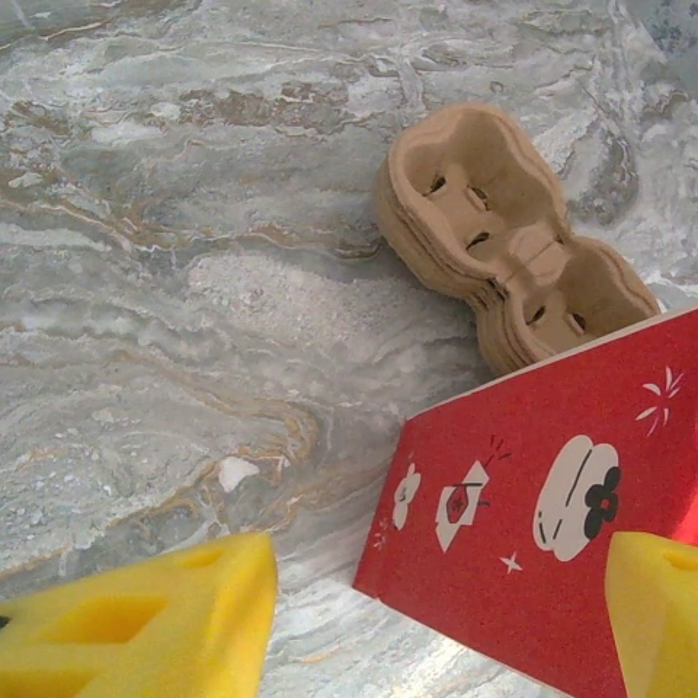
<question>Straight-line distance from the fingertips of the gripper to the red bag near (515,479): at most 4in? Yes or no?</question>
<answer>no</answer>
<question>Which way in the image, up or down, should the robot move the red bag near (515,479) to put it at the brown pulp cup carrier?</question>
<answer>up</answer>
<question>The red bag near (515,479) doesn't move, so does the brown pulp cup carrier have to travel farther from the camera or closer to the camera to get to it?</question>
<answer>closer</answer>
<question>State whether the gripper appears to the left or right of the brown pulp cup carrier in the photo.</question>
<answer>left</answer>
